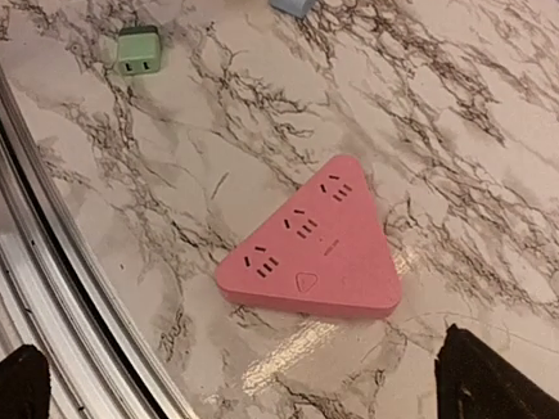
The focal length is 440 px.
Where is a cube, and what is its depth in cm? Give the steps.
Position in the image: (138, 43)
Edge pixels: (117, 50), (161, 50)
Size in the image = 161 - 117 = 44 px
Physical size ~ 4.4 cm
Distance = focal length * physical size / size in the image = 440 * 4.4 / 44 = 44.0 cm
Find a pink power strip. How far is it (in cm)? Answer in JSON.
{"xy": [318, 258], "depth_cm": 30.8}
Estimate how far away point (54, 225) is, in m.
0.360
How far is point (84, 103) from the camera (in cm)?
42.2
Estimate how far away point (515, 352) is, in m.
0.299
